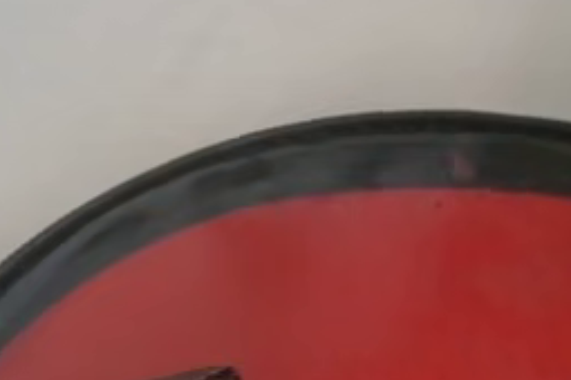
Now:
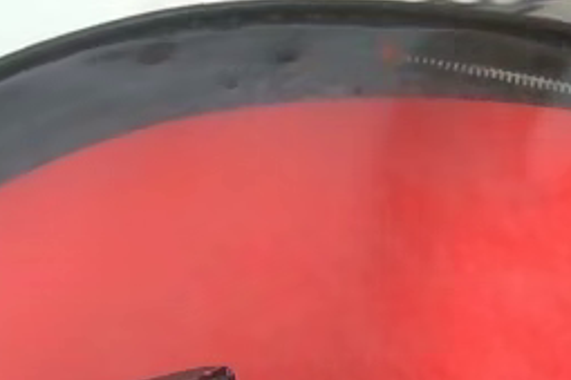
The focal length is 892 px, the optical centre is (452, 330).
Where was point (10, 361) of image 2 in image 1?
out of view
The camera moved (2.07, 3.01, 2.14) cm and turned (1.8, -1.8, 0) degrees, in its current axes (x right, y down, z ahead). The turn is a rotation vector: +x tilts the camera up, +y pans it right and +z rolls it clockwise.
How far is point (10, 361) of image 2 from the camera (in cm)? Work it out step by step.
In image 1: out of view, so can't triangulate
Depth: about 11.1 cm
